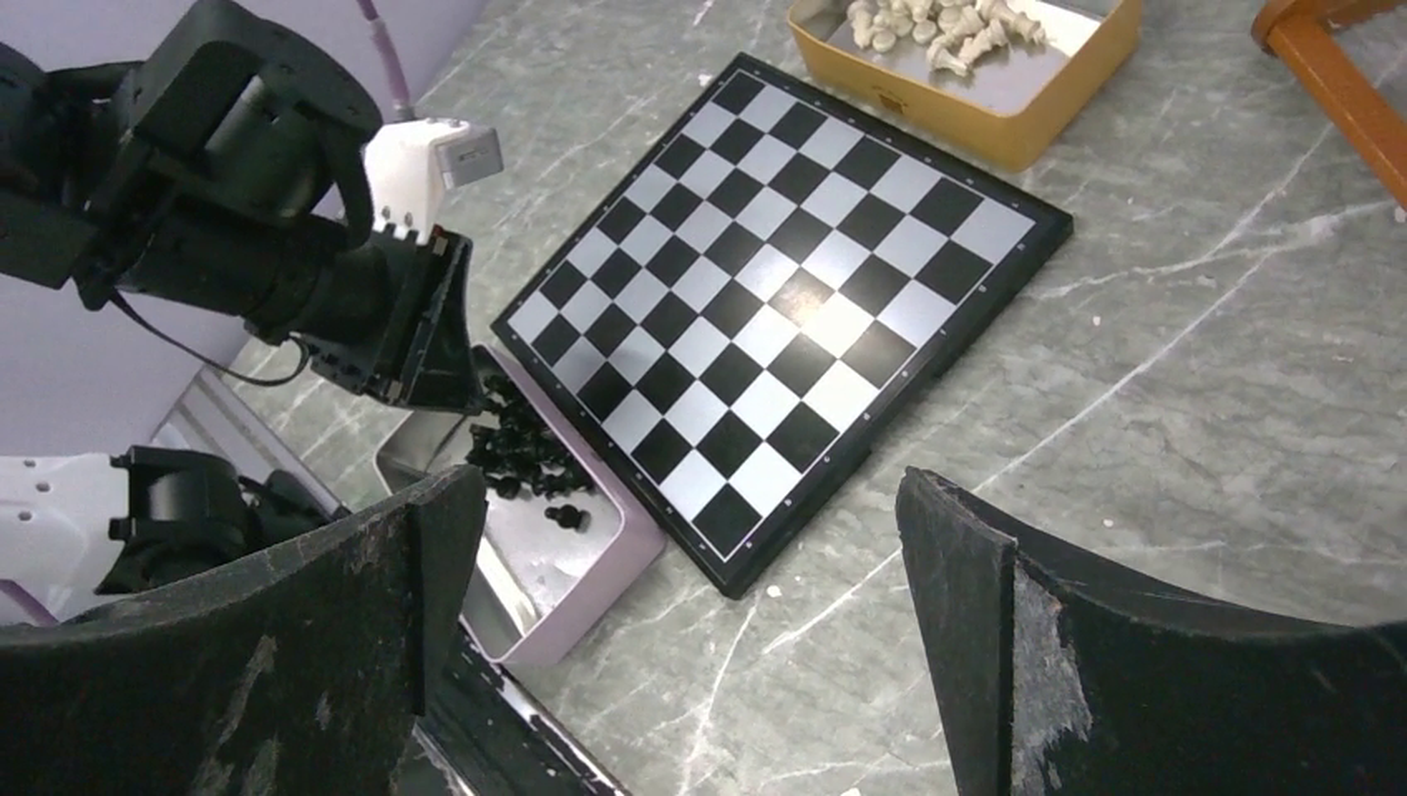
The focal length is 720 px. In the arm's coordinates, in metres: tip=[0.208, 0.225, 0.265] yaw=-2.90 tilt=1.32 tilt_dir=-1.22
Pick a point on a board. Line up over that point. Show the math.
Board: at (803, 256)
Where the gripper would land: (906, 625)
Error right in the picture ≈ -0.037 m
Error up in the picture ≈ 0.220 m
Picture right, in the arm's axes = (cos(yaw), sin(yaw)) = (cos(-2.90), sin(-2.90)) = (-0.971, -0.239)
Picture up, in the arm's axes = (-sin(yaw), cos(yaw)) = (0.239, -0.971)
Move = error right · picture right + error up · picture up = -0.037 · (-0.971, -0.239) + 0.220 · (0.239, -0.971) = (0.089, -0.205) m
New position = tip + move = (0.208, 0.225) + (0.089, -0.205) = (0.297, 0.020) m
Length of the move = √(0.089² + (-0.205)²) = 0.223 m
Lined up to begin with (within 0.02 m)? 0.223 ≥ 0.02, so no
